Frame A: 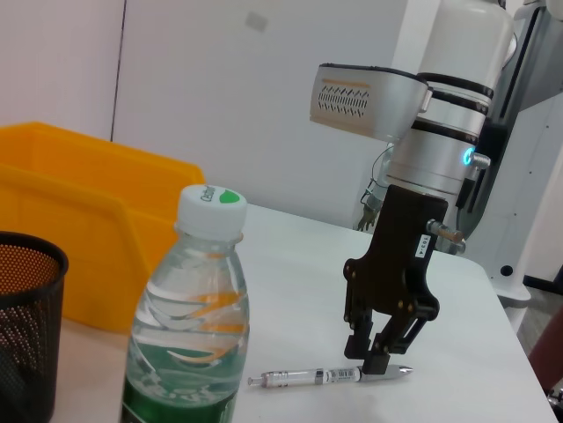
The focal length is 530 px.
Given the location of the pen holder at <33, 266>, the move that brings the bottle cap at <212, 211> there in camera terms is 12.5cm left, 3.4cm down and 10.8cm forward.
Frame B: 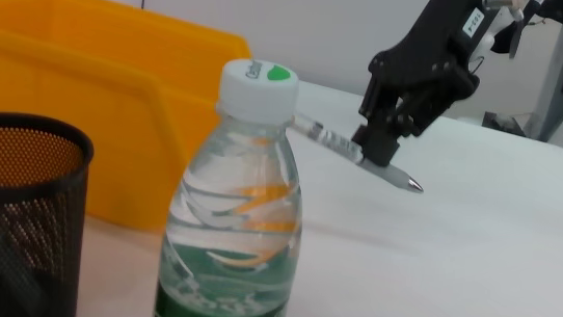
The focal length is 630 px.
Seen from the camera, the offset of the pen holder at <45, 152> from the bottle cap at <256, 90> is 12.8cm left, 3.7cm down and 11.0cm forward.
